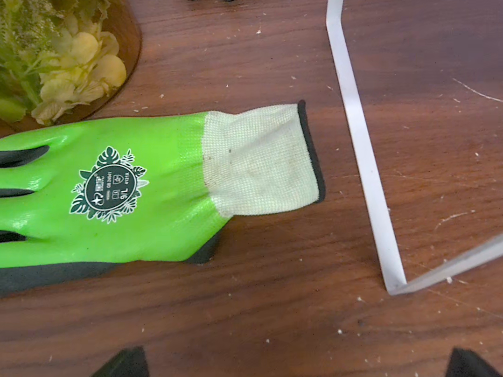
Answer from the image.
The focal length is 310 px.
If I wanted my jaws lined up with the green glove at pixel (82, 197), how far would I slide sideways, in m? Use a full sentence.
Compared with the fingertips, the green glove at pixel (82, 197) sits off to the side by 0.120 m left.
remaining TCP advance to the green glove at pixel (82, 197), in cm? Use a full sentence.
The green glove at pixel (82, 197) lies ahead of the gripper tips, along the gripper axis, by 9.5 cm.
